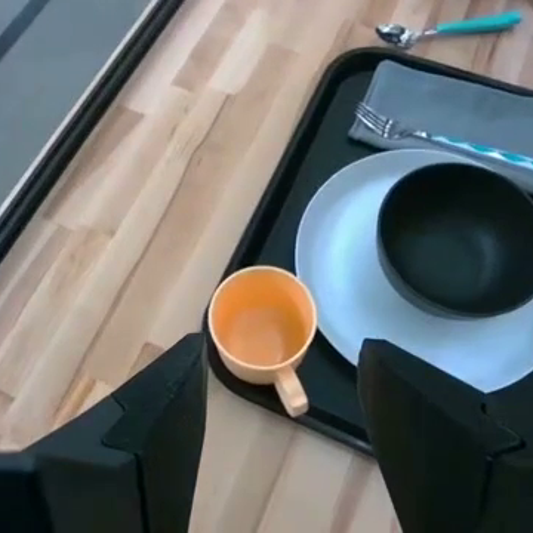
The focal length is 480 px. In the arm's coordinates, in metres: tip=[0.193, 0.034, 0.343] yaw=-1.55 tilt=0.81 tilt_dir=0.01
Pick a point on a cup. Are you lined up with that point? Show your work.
Cup: at (262, 326)
Spot straight below the gripper: (252, 467)
Offset right in the image ≈ 0.011 m
Offset up in the image ≈ 0.123 m
Image right, in the arm's axes = (cos(yaw), sin(yaw)) = (cos(-1.55), sin(-1.55)) = (0.021, -1.000)
Image up, in the arm's axes = (-sin(yaw), cos(yaw)) = (1.000, 0.021)
Move = offset right × image right + offset up × image up = 0.011 × (0.021, -1.000) + 0.123 × (1.000, 0.021) = (0.123, -0.008) m
New position = tip + move = (0.193, 0.034) + (0.123, -0.008) = (0.316, 0.026) m
Distance to move = √(0.123² + (-0.008)²) = 0.123 m
Lined up (within 0.02 m)? 0.123 ≥ 0.02, so no
